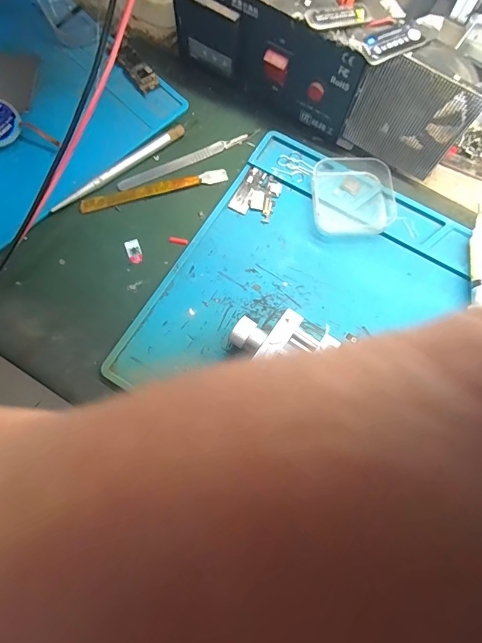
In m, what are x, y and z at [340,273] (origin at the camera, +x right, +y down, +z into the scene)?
(0.078, -0.038, 0.288)

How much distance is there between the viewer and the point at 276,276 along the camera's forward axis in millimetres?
285

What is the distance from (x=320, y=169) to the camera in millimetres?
306

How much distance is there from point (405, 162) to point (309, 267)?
12.2 cm

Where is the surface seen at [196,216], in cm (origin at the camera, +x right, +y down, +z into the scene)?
(-3.6, -8.5, 29.9)

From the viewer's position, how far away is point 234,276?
0.284 meters

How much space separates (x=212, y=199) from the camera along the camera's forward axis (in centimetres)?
30.4

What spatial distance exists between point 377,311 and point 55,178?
25.1 cm

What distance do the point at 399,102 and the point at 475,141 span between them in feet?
0.268

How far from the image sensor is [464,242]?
29.1 centimetres

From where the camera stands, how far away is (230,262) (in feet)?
0.943

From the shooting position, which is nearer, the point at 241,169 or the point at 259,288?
the point at 259,288

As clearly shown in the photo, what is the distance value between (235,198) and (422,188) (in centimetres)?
16.2

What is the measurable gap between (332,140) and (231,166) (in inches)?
3.58

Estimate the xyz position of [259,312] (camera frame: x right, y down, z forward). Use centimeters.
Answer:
(1.4, -0.7, 27.7)

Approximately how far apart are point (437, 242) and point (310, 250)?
0.103 meters

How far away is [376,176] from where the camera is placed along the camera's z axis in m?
0.305

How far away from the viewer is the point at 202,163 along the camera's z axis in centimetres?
31.3

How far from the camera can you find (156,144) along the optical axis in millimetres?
313

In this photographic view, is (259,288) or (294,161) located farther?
(294,161)

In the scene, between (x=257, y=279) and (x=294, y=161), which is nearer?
(x=257, y=279)
